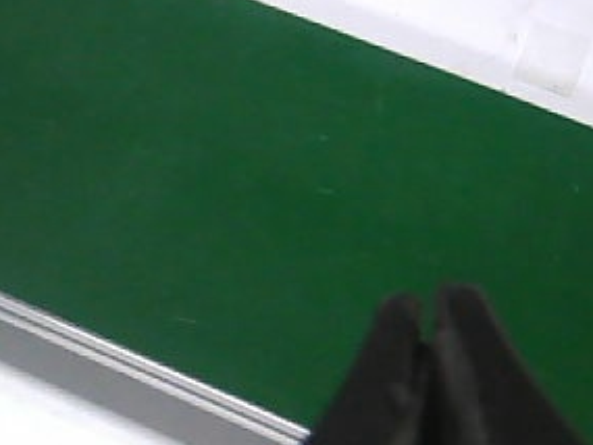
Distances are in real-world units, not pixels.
Give an estimate of the distance between the spot at x=546, y=250 and the spot at x=587, y=65.
They're about 16.0 cm apart.
So how far is the spot at x=398, y=80 from the spot at x=186, y=219?
9.7 cm
the depth at the spot at x=3, y=159?
Somewhere near 37.7 cm.
The spot at x=398, y=80 and the spot at x=587, y=65: which is further from the camera?
The spot at x=587, y=65 is further.
